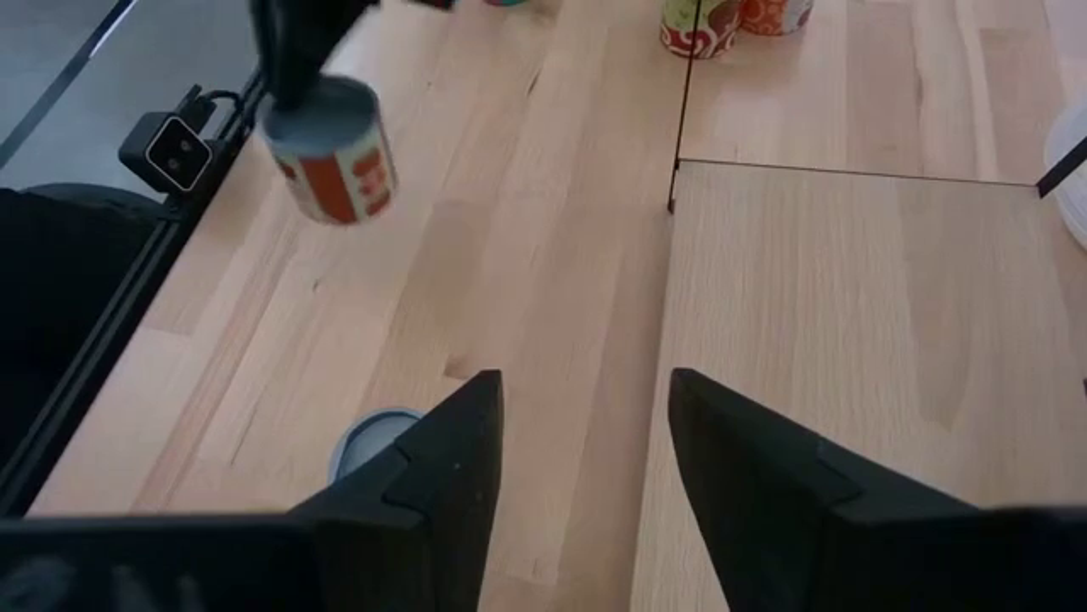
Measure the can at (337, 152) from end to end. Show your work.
Actual span ~ 7.1 cm
Endpoints: (307, 91), (370, 218)
Span in the image = sqrt((370 - 307)**2 + (218 - 91)**2) = 142 px
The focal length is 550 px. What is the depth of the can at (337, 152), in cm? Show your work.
Depth = focal length * actual span / span in the image = 550 * 7.1 / 142 = 27.5 cm
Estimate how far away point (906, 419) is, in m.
0.245
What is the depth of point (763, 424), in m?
0.079
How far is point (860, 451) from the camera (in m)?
0.242
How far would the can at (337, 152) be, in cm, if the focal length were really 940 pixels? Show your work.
Depth = focal length * actual span / span in the image = 940 * 7.1 / 142 = 47.0 cm
